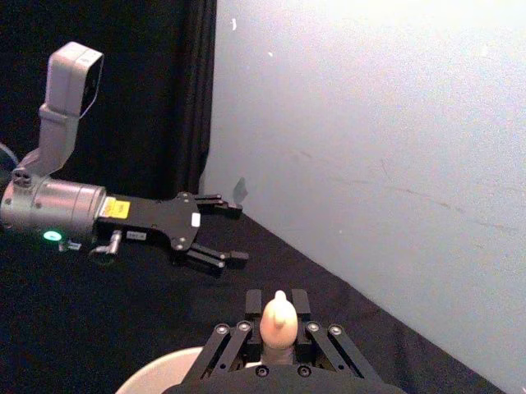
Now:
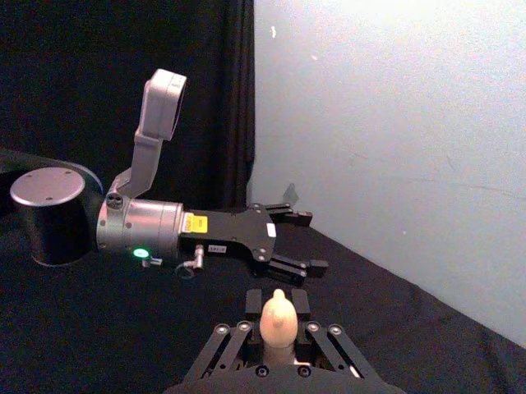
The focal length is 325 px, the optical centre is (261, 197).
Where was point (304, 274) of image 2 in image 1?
[222, 265]
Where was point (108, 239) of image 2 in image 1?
[13, 219]
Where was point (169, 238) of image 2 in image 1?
[83, 221]
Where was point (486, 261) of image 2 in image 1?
[408, 261]
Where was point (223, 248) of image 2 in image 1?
[143, 235]
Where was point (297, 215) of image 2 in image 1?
[226, 207]
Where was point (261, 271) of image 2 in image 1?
[182, 260]
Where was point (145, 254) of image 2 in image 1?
[58, 237]
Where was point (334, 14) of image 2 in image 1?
[291, 12]
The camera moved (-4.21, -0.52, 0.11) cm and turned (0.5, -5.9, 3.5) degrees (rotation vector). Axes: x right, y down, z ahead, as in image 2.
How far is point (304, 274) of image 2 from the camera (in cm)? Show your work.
In image 1: (222, 265)
Lens distortion: small
Corrected for the turn = (222, 265) rotated by (-0.5, 5.9, -3.5) degrees = (260, 269)
Parallax in x = 260 - 304 = -44 px
Pixels from centre = 260 - 261 = -1 px
Depth = (focal length · move right - pixels from centre · move ahead) / parallax = (325 · (-4.21) - (-1) · 0.11) / (-44) = (-1368.25 - (-0.11)) / (-44) = -1368.14 / (-44) = 31.1 cm
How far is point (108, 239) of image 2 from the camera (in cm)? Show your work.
In image 1: (13, 219)
Lens distortion: small
Corrected for the turn = (13, 219) rotated by (-0.5, 5.9, -3.5) degrees = (64, 233)
Parallax in x = 64 - 108 = -44 px
Pixels from centre = 64 - 261 = -197 px
Depth = (focal length · move right - pixels from centre · move ahead) / parallax = (325 · (-4.21) - (-197) · 0.11) / (-44) = (-1368.25 - (-21.67)) / (-44) = -1346.58 / (-44) = 30.6 cm
